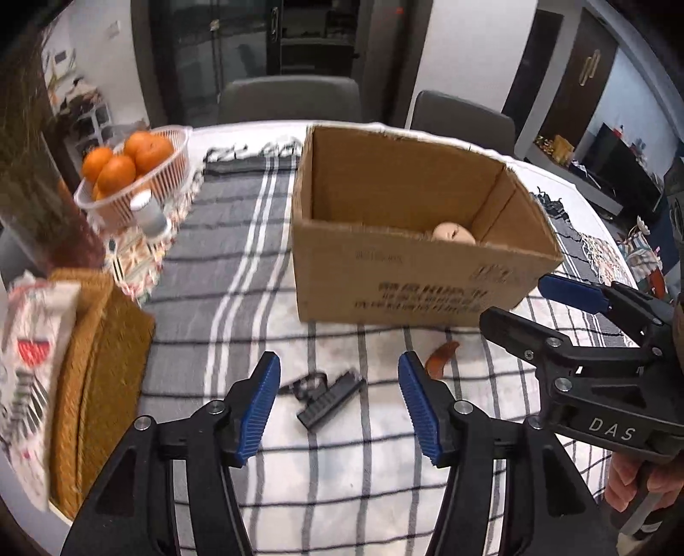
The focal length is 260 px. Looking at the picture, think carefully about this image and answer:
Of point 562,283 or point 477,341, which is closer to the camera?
point 562,283

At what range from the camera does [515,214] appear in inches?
9.33

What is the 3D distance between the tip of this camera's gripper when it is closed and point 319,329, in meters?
0.15

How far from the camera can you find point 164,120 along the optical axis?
3.748 ft

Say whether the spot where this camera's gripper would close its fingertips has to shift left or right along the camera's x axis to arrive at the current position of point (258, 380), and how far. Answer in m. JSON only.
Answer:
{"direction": "left", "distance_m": 0.032}

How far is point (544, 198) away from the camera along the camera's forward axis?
1.616ft

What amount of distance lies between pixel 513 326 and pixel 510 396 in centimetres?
21.9

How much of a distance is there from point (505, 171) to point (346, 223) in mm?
219

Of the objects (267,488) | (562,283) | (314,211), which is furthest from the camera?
(314,211)

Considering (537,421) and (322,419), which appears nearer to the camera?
(537,421)

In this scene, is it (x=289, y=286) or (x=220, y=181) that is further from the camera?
(x=220, y=181)

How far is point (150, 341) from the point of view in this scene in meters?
0.24

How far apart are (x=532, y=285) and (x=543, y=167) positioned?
2.70 metres

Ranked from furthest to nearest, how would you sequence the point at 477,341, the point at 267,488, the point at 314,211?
the point at 314,211
the point at 477,341
the point at 267,488

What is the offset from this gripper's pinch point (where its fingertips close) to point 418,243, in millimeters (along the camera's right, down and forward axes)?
(51, -65, 30)

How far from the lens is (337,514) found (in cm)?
18.0

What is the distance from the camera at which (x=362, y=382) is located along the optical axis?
227 mm

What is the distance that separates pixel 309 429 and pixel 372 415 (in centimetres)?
6.7

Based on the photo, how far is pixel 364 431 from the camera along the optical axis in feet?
0.74

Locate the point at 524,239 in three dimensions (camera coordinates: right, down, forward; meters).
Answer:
(0.198, -0.055, 0.226)

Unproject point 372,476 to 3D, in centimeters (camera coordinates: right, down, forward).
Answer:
(3.2, 17.5, 20.3)

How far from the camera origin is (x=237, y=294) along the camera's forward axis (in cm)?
29.2

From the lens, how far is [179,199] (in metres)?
0.37

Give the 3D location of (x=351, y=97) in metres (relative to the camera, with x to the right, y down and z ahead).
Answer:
(0.030, -0.481, 0.527)

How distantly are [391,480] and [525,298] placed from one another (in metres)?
0.31

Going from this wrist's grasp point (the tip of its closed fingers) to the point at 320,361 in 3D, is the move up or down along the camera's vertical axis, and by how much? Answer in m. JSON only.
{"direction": "down", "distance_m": 0.037}

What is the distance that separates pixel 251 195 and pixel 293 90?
373mm
